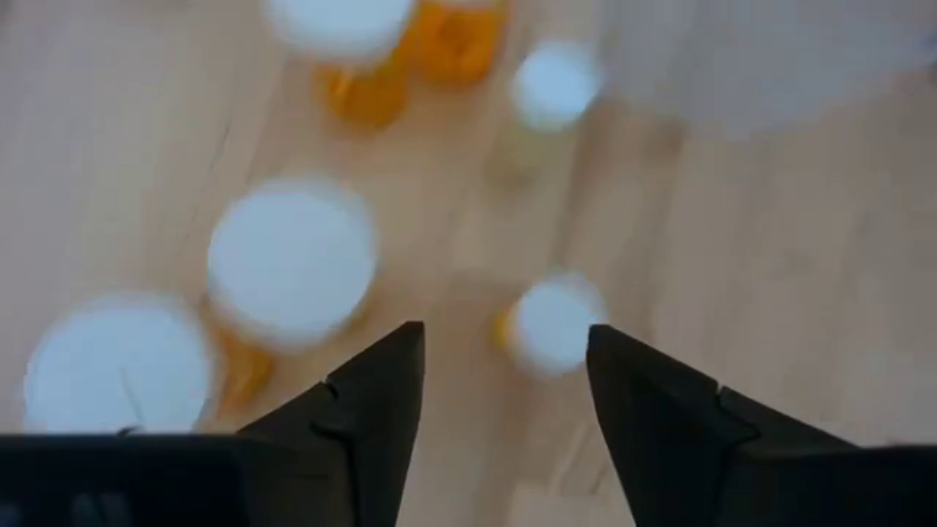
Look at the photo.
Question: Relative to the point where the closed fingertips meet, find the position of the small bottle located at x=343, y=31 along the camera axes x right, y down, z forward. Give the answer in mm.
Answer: [-49, -90, 32]

